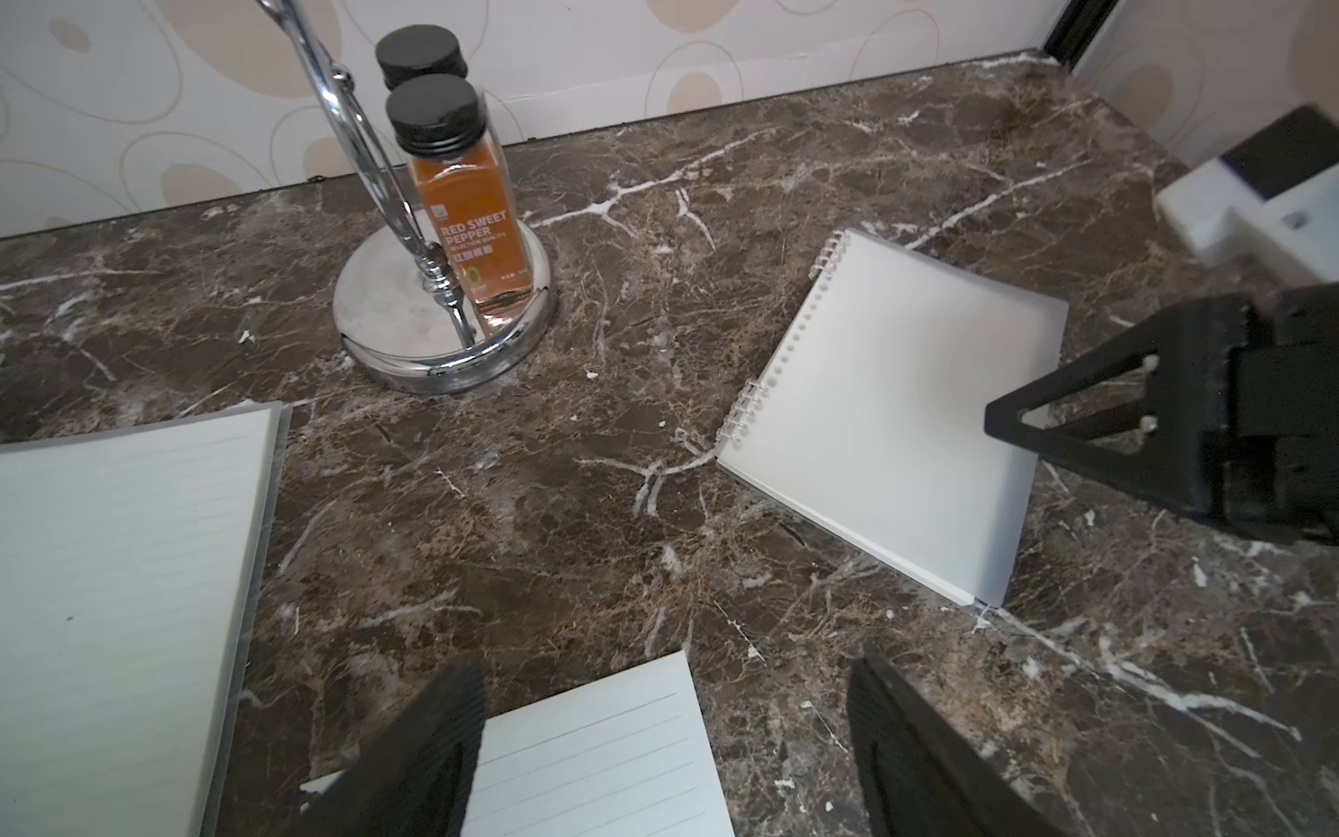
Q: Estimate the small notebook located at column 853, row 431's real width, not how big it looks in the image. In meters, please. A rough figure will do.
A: Roughly 0.17 meters
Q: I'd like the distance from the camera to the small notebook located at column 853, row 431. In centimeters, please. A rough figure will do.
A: Roughly 28 centimeters
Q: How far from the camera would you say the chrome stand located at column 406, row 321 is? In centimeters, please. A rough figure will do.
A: Roughly 29 centimeters
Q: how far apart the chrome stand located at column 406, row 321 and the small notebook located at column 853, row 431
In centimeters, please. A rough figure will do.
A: Roughly 28 centimeters
